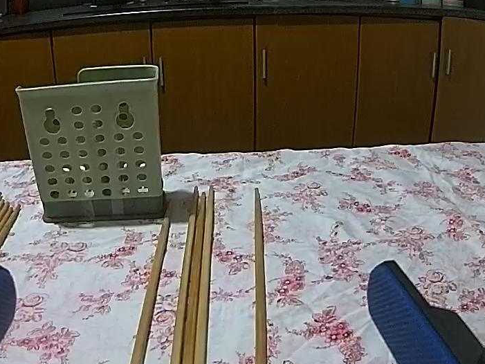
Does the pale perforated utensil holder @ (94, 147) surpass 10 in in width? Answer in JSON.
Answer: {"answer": false}
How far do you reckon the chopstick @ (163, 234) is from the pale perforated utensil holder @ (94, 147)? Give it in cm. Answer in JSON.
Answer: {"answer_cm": 10.5}
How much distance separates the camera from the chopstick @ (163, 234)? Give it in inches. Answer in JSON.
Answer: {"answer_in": 15.3}
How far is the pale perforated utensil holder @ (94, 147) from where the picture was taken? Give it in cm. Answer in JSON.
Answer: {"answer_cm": 39.5}
